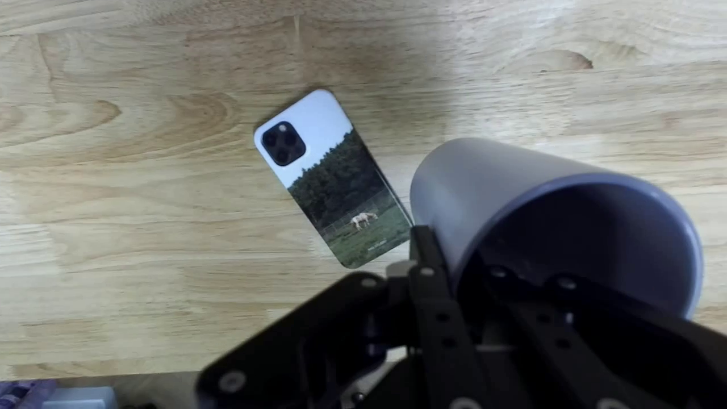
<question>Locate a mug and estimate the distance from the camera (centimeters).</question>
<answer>x=488, y=182, 14.8 centimeters</answer>
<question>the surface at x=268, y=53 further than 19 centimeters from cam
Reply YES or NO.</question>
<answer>YES.</answer>
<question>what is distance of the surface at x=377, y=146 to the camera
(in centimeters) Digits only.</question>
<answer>34.4</answer>
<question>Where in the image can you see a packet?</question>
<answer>Not in view.</answer>
